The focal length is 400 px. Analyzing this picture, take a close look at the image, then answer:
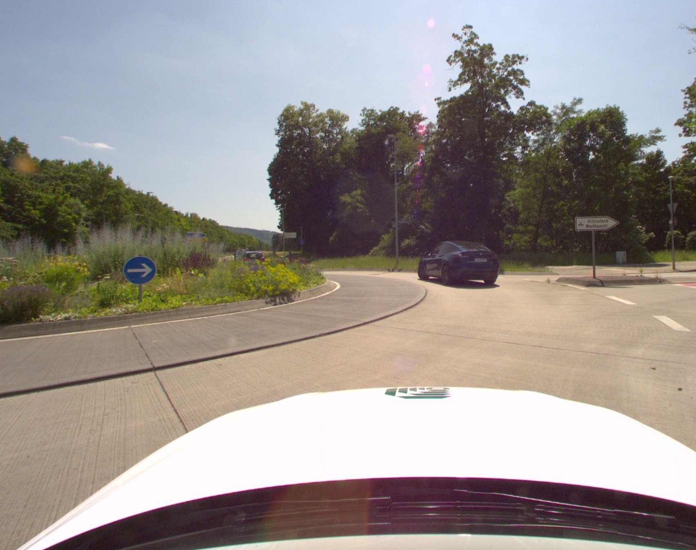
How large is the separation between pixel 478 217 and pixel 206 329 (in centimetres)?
2879

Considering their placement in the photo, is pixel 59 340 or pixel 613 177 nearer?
pixel 59 340

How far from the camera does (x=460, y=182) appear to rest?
31622 millimetres

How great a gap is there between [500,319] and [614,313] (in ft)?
9.00

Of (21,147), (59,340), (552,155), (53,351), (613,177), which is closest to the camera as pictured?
(53,351)

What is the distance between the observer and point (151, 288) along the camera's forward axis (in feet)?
35.3

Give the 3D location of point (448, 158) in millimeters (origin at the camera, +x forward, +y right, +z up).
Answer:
(32494, 8716, 9886)

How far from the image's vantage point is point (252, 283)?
33.8 feet

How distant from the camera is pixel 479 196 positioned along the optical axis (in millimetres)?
30522

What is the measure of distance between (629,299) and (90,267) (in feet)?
46.3

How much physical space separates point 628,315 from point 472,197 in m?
24.9

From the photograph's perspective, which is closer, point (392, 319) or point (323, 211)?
point (392, 319)

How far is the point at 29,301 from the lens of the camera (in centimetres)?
769

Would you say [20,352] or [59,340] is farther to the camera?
[59,340]

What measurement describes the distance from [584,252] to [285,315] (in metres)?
29.8

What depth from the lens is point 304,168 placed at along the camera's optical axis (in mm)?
53760

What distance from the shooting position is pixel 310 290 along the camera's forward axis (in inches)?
447

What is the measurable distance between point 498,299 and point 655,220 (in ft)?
151

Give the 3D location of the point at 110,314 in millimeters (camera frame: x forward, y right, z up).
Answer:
(8167, -4232, -653)

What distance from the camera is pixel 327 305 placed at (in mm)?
9517

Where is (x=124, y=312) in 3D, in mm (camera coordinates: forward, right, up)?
(8368, -4113, -657)

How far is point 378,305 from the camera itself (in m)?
9.22

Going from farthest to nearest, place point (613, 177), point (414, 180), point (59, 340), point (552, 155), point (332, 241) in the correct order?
point (332, 241)
point (414, 180)
point (552, 155)
point (613, 177)
point (59, 340)
